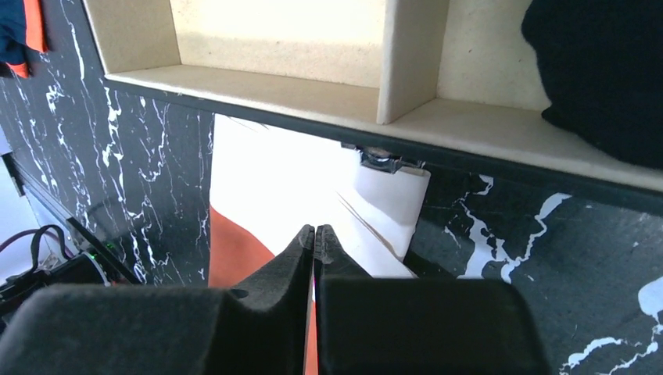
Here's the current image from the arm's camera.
the surface at (290, 327) distance from lens - 0.062m
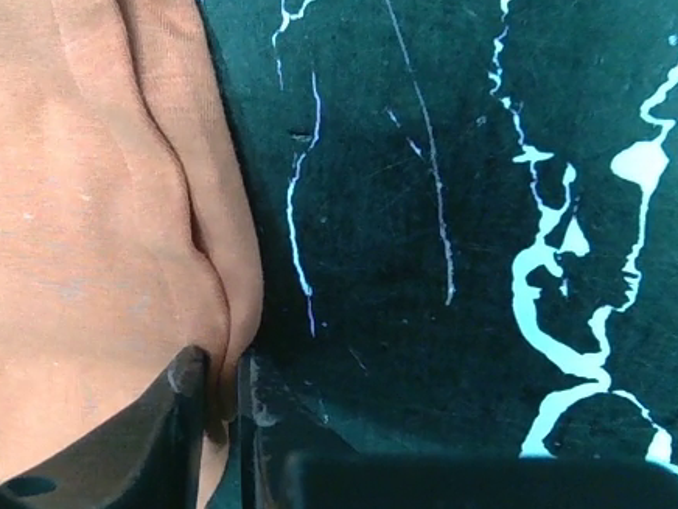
the surface at (22, 301) distance from lens - 0.154m
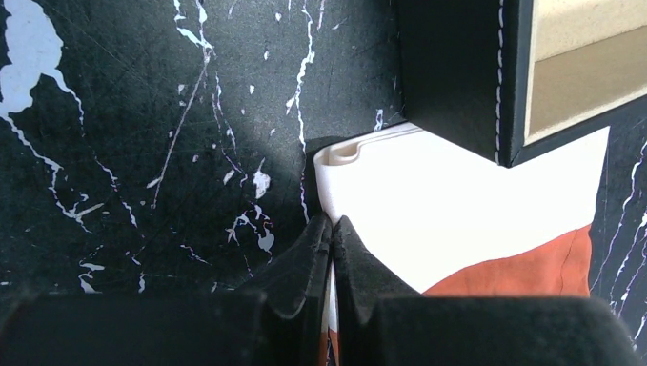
the surface at (144, 2) distance from lens - 0.101m
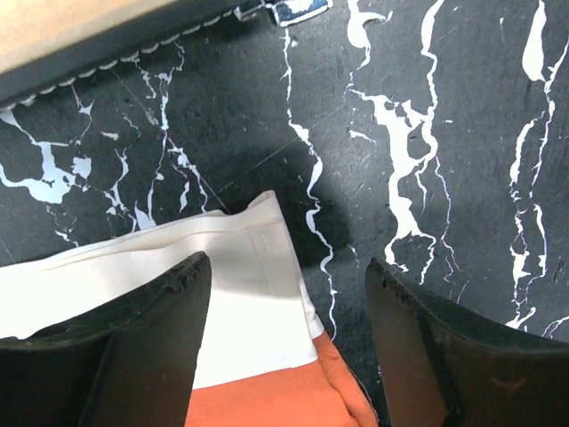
the surface at (436, 143) distance from lens - 0.150m
